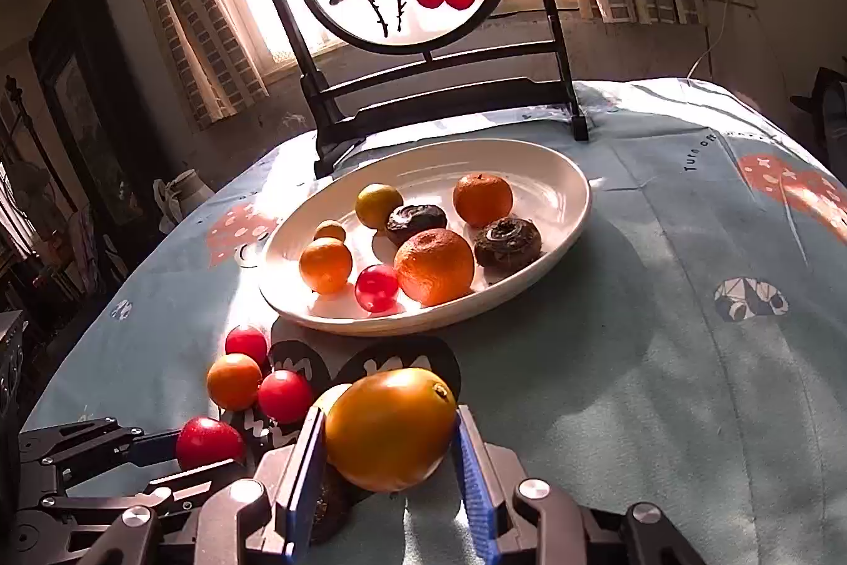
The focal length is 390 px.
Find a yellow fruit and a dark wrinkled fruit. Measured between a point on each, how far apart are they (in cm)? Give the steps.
Yellow fruit: at (388, 432), depth ~ 10.2 cm
Dark wrinkled fruit: at (405, 221), depth ~ 26.9 cm
Gap across the image ~ 10.2 cm
Depth gap = 26.9 - 10.2 = 16.7 cm
Distance = sqrt(gap across the image**2 + depth gap**2) = sqrt(10.2**2 + 16.7**2) = 19.6 cm
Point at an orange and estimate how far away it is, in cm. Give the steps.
Pixel: (433, 266)
Edge pixels: (398, 278), (472, 254)
Apparent span = sqrt((472 - 398)**2 + (278 - 254)**2) = 78 px
True span ~ 4.4 cm
Depth = focal length * true span / apparent span = 390 * 4.4 / 78 = 22.0 cm
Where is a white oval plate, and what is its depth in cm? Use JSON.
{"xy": [551, 189], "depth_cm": 27.1}
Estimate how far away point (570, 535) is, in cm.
6.0
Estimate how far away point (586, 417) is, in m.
0.152
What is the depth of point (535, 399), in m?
0.169
